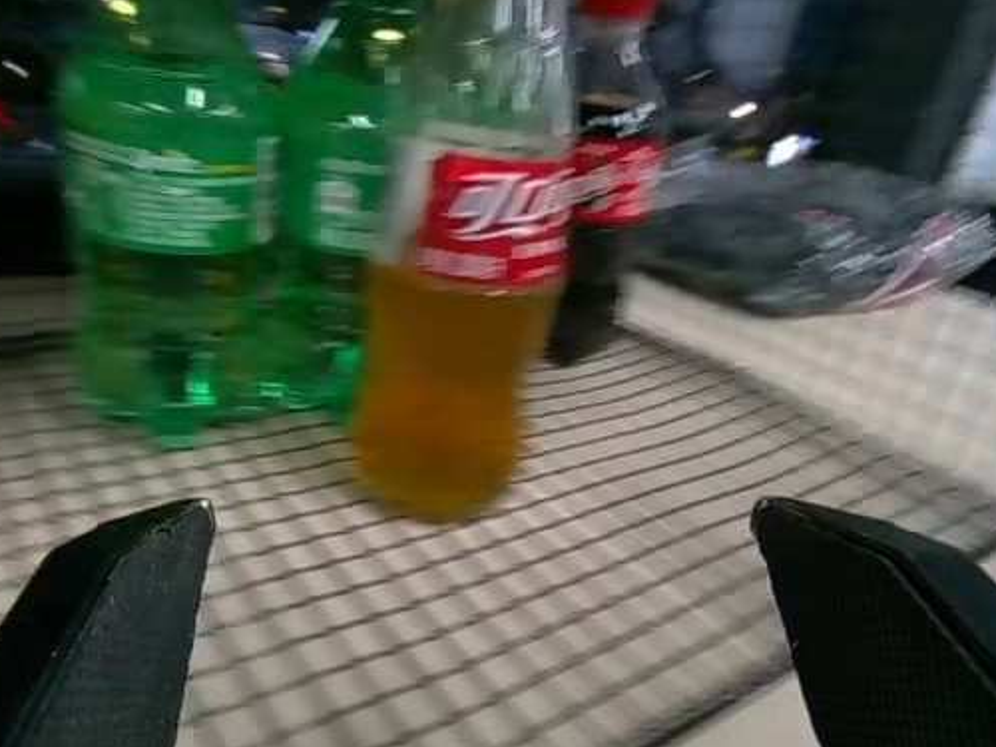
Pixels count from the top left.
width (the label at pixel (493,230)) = 4 centimeters.
